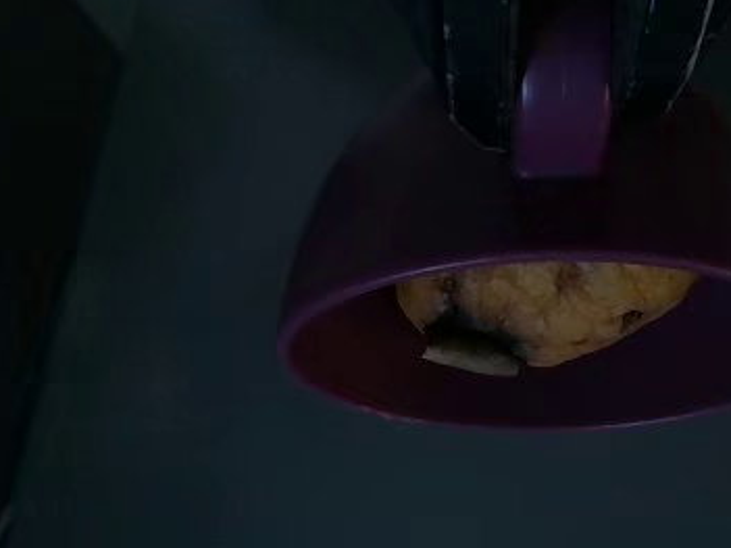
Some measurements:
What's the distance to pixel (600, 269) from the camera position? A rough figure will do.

15 cm

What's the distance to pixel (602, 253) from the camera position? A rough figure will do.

9 cm

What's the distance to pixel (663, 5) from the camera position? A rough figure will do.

7 cm

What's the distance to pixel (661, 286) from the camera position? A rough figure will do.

15 cm

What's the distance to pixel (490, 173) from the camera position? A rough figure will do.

10 cm

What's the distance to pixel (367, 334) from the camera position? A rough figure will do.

18 cm

